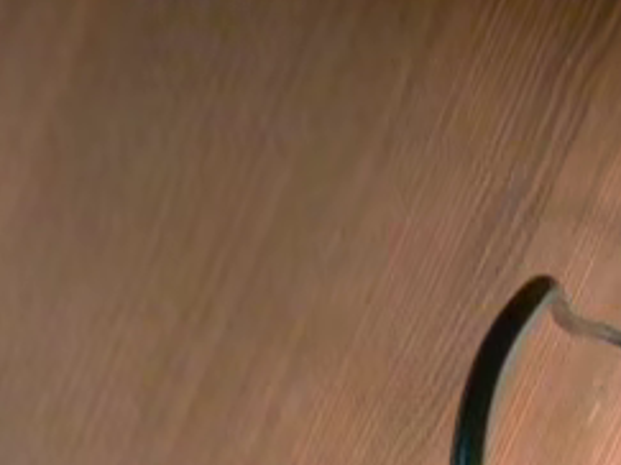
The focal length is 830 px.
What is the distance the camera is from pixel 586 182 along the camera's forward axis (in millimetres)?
406

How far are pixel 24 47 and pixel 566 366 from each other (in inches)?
13.94

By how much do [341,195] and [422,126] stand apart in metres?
0.06

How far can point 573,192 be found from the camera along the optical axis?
0.41m

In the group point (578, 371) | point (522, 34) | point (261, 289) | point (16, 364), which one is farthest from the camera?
point (16, 364)

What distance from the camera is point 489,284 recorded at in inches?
16.40

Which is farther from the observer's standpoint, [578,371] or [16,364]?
[16,364]

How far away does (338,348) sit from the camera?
1.437ft

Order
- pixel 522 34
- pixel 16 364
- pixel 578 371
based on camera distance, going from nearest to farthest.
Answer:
pixel 578 371 → pixel 522 34 → pixel 16 364

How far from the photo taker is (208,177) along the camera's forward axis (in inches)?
18.54

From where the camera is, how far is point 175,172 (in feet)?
1.57

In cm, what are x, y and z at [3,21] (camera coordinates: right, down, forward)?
(-17.2, -12.0, 52.0)

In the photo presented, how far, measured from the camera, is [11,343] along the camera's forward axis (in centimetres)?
49.8

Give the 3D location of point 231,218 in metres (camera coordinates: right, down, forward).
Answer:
(-0.040, -0.007, 0.465)

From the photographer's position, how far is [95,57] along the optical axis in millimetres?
500

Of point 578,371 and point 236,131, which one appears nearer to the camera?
point 578,371

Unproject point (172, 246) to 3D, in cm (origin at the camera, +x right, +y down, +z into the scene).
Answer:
(-7.2, 0.8, 47.3)

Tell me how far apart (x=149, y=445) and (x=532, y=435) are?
207 mm

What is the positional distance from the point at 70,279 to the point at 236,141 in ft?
0.40

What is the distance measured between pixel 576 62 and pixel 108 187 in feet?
0.87

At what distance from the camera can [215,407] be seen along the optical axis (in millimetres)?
456

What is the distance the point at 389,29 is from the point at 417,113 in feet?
0.16
